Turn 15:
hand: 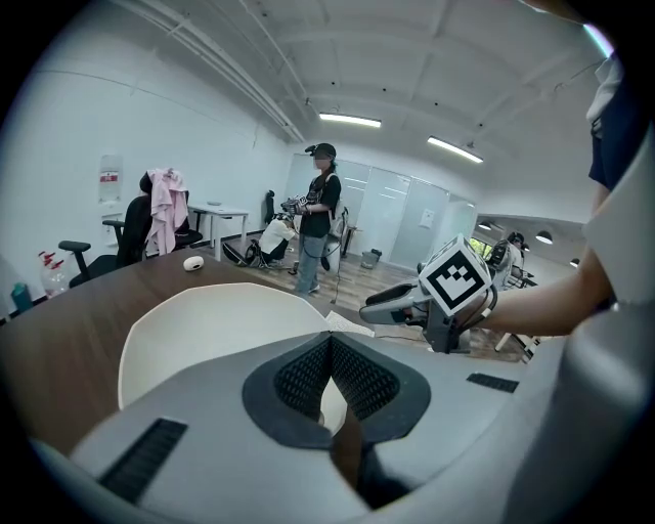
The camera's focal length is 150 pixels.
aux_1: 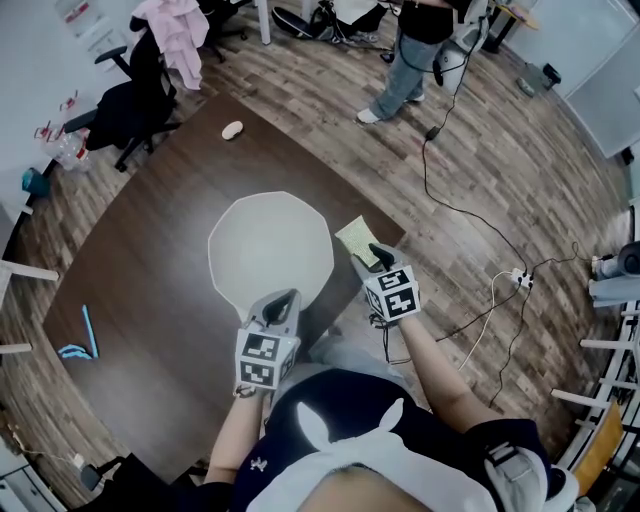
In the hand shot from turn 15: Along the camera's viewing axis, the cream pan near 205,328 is 0.23 m out.
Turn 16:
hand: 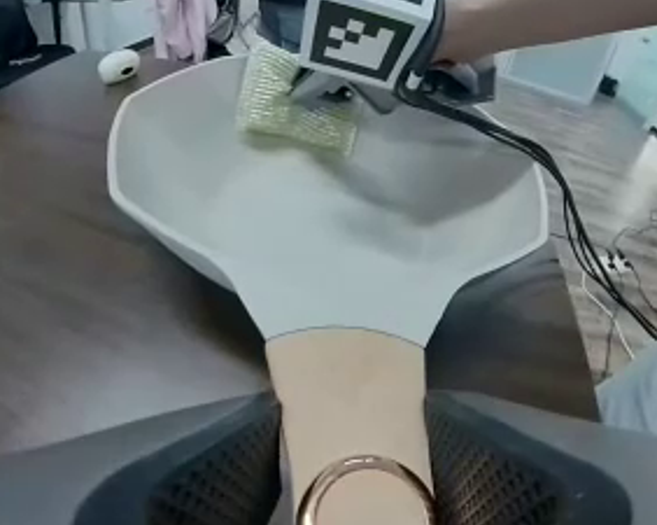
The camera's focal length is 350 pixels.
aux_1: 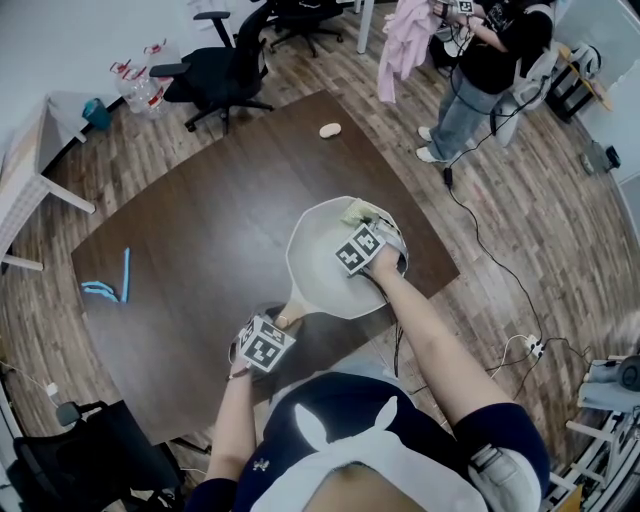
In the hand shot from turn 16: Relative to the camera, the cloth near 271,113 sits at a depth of 0.31 m.
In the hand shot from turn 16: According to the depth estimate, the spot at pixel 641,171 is 2.21 m from the camera.
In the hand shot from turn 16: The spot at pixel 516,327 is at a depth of 0.24 m.
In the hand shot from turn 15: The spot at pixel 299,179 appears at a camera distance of 4.40 m.
